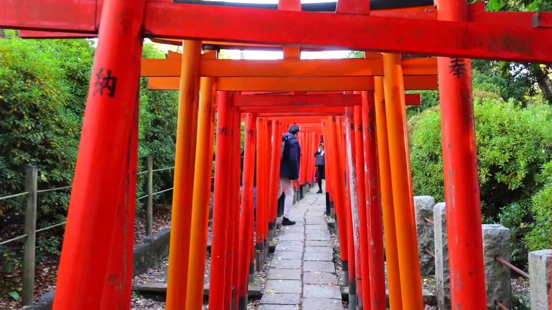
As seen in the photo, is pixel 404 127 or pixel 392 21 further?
pixel 404 127

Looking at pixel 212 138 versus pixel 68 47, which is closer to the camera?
pixel 212 138

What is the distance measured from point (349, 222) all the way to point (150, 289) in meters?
2.32

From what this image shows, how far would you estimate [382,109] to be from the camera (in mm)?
2853

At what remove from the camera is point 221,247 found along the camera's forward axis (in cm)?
350

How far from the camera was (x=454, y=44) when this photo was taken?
57.4 inches

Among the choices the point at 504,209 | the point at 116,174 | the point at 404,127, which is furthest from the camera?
the point at 504,209

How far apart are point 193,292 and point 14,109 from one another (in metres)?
2.43

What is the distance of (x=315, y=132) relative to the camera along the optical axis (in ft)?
48.2

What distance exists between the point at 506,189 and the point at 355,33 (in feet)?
15.7

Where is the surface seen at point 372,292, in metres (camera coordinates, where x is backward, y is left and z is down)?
(-3.35, -0.71, 1.01)

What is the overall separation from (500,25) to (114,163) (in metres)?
1.28

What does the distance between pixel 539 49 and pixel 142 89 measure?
6.47 metres

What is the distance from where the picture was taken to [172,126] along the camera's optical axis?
817 centimetres

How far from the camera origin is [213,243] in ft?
11.4

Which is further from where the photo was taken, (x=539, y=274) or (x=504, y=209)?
(x=504, y=209)

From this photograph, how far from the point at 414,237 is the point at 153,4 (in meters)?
1.78

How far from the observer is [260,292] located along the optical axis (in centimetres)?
548

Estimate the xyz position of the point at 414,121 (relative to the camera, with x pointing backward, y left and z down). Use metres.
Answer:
(-7.77, -2.37, -0.56)

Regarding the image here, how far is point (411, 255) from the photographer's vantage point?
2448 mm

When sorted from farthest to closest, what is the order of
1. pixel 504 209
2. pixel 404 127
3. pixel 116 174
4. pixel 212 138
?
pixel 504 209 > pixel 212 138 > pixel 404 127 > pixel 116 174

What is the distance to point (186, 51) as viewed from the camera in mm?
2563

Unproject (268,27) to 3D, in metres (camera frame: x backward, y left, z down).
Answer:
(-1.44, 0.02, -0.40)
